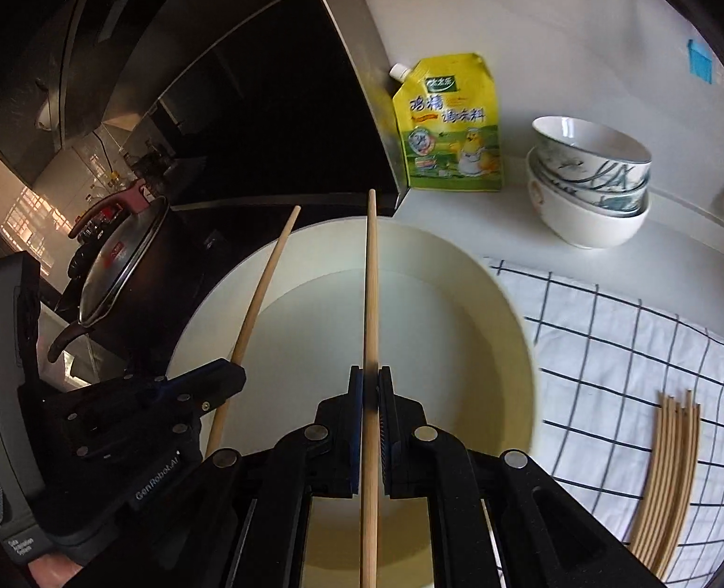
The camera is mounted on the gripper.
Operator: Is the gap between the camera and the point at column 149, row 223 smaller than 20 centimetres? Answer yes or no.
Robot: No
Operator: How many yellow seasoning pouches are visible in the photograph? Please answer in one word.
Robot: One
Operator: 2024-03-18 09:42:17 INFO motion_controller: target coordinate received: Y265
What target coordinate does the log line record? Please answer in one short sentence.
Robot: The recorded target coordinate is Y265.
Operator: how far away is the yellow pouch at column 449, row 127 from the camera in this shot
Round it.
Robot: About 29 centimetres from the camera.
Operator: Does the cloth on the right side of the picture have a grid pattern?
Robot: Yes, it does.
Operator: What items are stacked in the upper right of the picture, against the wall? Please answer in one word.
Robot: Bowls
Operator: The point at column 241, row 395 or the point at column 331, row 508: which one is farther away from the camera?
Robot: The point at column 241, row 395 is deeper.
